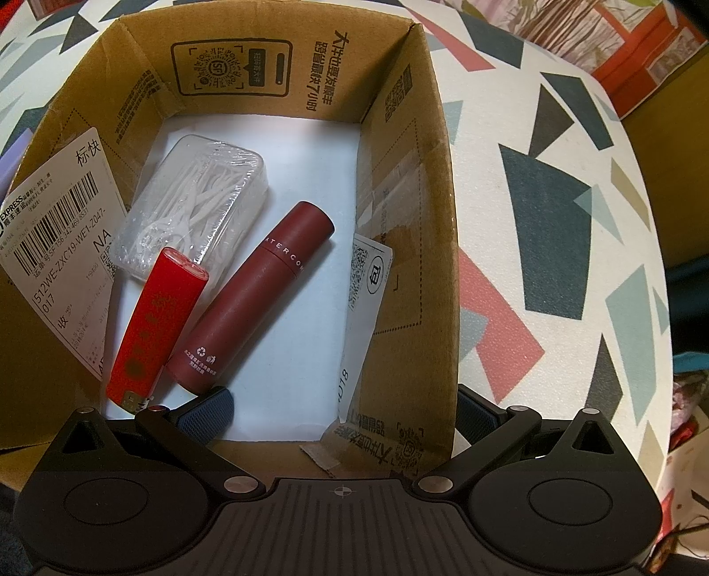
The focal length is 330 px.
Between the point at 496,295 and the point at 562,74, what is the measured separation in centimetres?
40.3

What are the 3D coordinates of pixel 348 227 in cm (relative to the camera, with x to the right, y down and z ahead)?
(0.5, -4.6, 17.8)

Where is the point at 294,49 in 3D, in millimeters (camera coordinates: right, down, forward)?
(-23, -140, 135)

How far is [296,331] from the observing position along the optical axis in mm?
168

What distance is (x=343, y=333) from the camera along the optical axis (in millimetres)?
169

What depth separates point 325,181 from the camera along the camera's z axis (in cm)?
18.1

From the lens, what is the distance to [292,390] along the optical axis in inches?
6.43

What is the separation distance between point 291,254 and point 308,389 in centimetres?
6.8

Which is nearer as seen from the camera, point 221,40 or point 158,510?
point 158,510

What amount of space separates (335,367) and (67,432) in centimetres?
12.8

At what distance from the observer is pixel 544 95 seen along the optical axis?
0.284 m

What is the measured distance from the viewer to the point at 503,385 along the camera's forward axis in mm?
188

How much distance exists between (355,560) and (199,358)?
0.116 m

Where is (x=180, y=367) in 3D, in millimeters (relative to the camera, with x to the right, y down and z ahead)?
(-70, 25, 133)

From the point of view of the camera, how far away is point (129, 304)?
0.152m

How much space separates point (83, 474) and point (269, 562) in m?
0.046

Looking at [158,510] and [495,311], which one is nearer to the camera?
[158,510]

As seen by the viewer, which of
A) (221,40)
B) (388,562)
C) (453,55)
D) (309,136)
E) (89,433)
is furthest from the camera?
(453,55)

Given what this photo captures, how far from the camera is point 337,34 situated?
0.125m

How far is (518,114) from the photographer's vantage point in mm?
269

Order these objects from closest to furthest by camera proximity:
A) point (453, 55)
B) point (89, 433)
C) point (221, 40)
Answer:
point (89, 433)
point (221, 40)
point (453, 55)

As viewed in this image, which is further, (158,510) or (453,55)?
(453,55)

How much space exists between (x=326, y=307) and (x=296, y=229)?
4.4 centimetres
